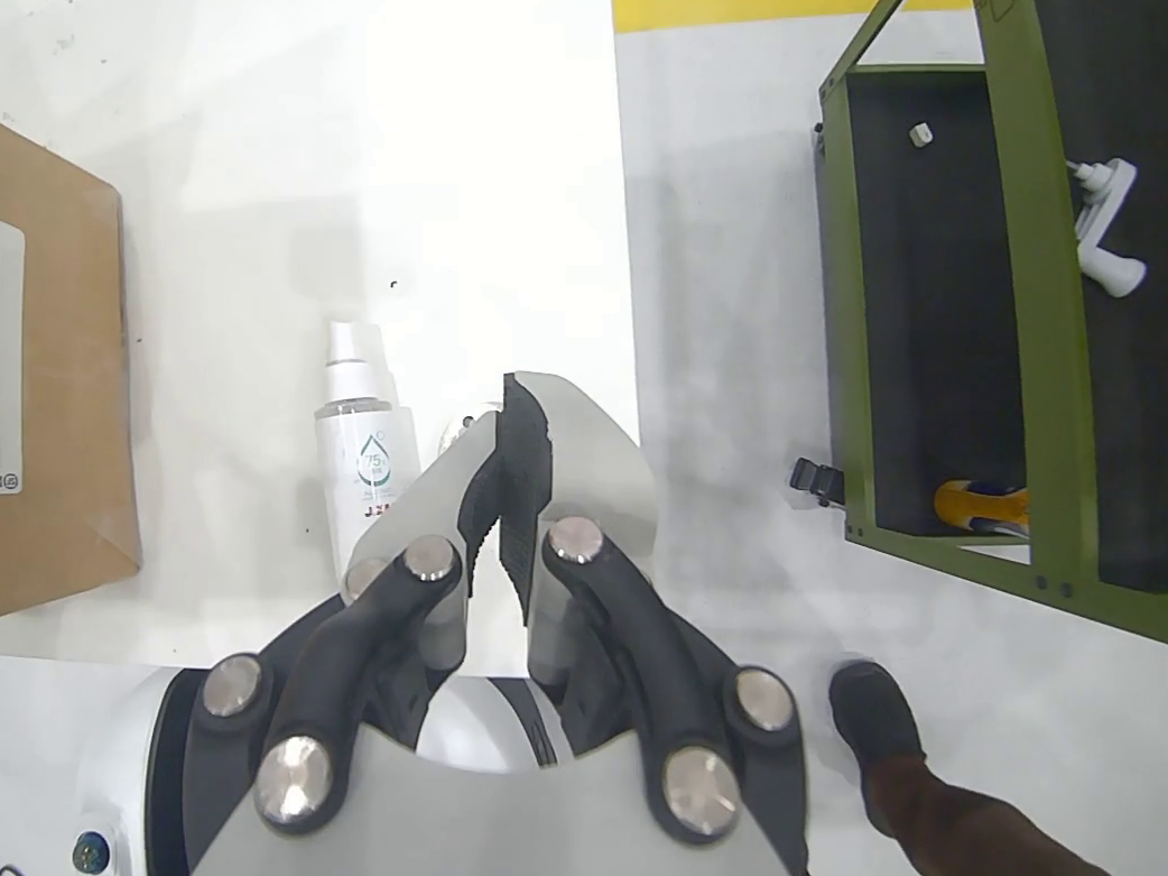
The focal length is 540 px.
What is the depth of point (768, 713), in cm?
6.7
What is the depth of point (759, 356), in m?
0.869
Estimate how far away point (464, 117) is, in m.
0.296
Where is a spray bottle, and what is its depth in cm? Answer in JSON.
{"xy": [363, 438], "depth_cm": 26.2}
